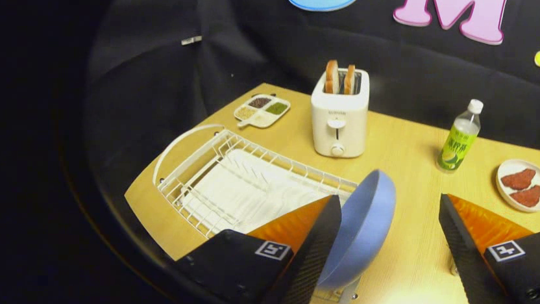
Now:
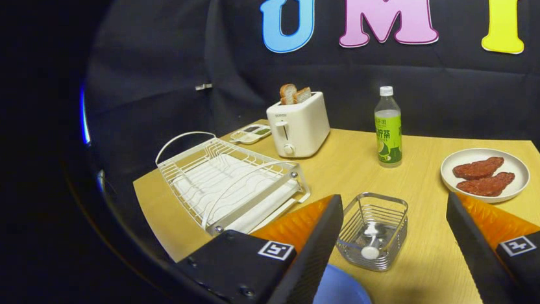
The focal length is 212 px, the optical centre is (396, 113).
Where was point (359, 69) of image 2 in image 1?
[408, 49]
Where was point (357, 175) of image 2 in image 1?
[420, 182]
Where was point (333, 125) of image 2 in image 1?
hidden
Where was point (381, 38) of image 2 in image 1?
[446, 23]
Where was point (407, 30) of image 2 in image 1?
[475, 24]
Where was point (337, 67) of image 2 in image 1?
[380, 41]
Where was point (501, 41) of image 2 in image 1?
out of view
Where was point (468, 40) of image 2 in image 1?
[525, 50]
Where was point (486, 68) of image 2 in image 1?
[529, 80]
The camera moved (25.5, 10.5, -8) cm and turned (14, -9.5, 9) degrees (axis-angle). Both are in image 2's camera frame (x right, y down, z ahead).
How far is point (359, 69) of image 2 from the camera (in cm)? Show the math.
Same point in image 1: (408, 49)
Lens distortion: too large to triangulate
Depth by eye ≈ 73.2 cm
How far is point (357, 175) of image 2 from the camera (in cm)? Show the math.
Same point in image 1: (420, 182)
Lens distortion: too large to triangulate
Depth by eye ≈ 47.2 cm
